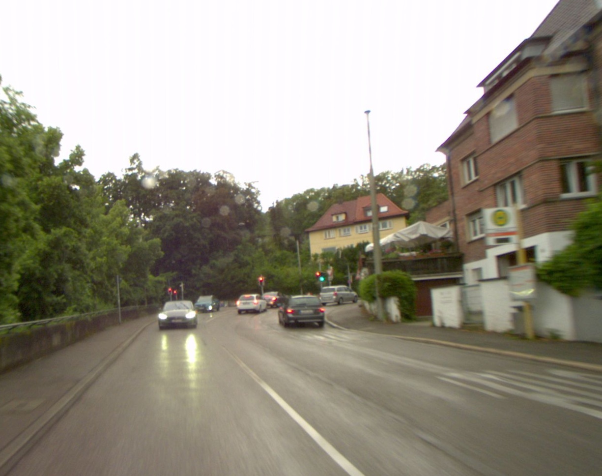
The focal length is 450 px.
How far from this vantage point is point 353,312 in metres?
27.6

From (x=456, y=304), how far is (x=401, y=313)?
4.78 m

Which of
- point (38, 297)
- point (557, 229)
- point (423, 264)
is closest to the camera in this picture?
point (38, 297)

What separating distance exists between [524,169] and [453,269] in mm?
8666

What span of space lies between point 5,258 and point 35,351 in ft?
8.51

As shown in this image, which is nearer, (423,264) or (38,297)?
(38,297)

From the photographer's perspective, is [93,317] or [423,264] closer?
[93,317]

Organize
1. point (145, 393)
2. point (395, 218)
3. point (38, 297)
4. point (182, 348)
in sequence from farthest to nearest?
point (395, 218)
point (38, 297)
point (182, 348)
point (145, 393)

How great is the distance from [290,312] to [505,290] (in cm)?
837

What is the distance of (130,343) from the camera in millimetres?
14725

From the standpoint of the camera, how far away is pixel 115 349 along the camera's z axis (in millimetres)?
12584

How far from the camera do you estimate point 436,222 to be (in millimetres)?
30074

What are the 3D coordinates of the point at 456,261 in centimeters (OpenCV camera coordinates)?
(758, 144, 2691)

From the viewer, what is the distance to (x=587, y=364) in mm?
9939

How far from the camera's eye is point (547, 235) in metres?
17.8

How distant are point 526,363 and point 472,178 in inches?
685

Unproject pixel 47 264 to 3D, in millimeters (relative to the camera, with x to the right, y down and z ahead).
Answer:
(-9667, 851, 15390)

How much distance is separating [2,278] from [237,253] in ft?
212

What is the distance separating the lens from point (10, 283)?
34.4 ft

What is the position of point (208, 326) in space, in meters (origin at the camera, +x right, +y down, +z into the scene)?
(-4.95, 4.63, 23.04)

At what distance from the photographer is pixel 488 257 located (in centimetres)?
2469

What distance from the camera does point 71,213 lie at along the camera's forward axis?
17717mm

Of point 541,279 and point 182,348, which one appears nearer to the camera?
point 541,279
